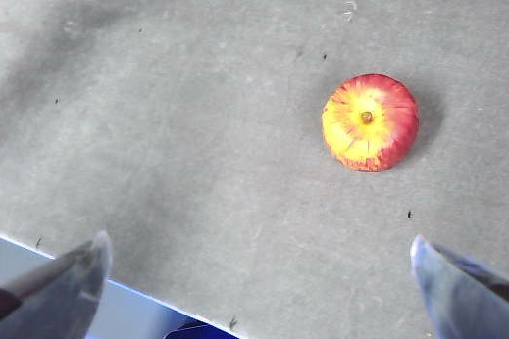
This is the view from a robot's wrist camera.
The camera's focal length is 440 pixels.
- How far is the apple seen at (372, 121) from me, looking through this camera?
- 313 millimetres
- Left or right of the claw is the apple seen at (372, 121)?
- Right
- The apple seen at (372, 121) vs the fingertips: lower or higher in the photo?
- Higher
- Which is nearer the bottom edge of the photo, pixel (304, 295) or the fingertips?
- Pixel (304, 295)
